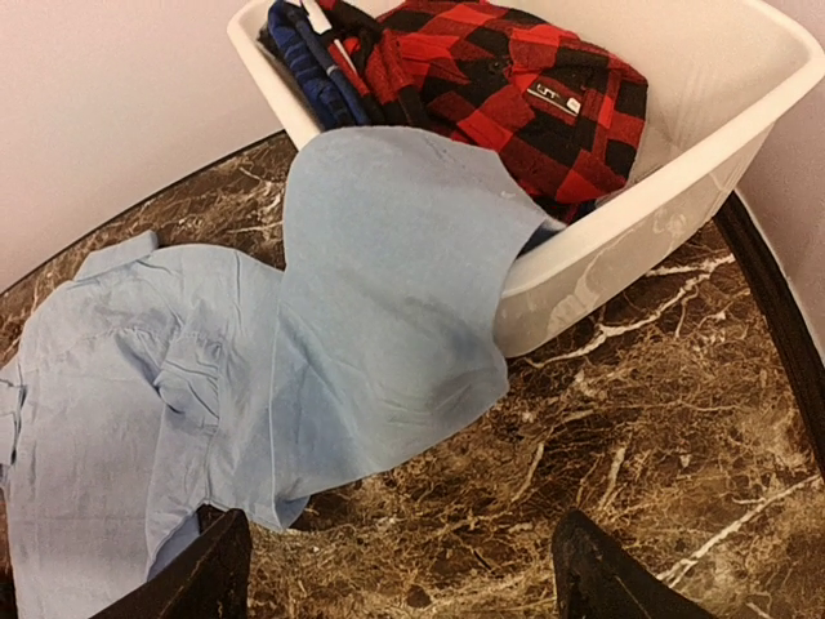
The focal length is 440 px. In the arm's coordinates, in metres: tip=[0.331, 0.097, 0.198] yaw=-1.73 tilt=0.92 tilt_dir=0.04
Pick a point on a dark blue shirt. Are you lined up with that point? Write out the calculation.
Dark blue shirt: at (303, 58)
Going straight down, the gripper lands at: (481, 515)
Error right in the picture ~ -0.063 m
Error up in the picture ~ 0.237 m
Picture right, in the arm's axes = (cos(yaw), sin(yaw)) = (cos(-1.73), sin(-1.73)) = (-0.159, -0.987)
Picture up, in the arm's axes = (-sin(yaw), cos(yaw)) = (0.987, -0.159)
Move = error right * picture right + error up * picture up = -0.063 * (-0.159, -0.987) + 0.237 * (0.987, -0.159) = (0.244, 0.024) m
New position = tip + move = (0.331, 0.097) + (0.244, 0.024) = (0.575, 0.121) m
Distance to move = sqrt(0.244**2 + 0.024**2) = 0.245 m
Lined up (within 0.02 m)? 0.245 >= 0.02, so no
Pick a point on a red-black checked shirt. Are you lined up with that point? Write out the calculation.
Red-black checked shirt: at (516, 78)
Going straight down, the gripper lands at: (481, 515)
Error right in the picture ~ 0.059 m
Error up in the picture ~ 0.263 m
Picture right, in the arm's axes = (cos(yaw), sin(yaw)) = (cos(-1.73), sin(-1.73)) = (-0.159, -0.987)
Picture up, in the arm's axes = (-sin(yaw), cos(yaw)) = (0.987, -0.159)
Move = error right * picture right + error up * picture up = 0.059 * (-0.159, -0.987) + 0.263 * (0.987, -0.159) = (0.250, -0.100) m
New position = tip + move = (0.331, 0.097) + (0.250, -0.100) = (0.581, -0.003) m
Distance to move = sqrt(0.250**2 + (-0.100)**2) = 0.269 m
Lined up (within 0.02 m)? 0.269 >= 0.02, so no
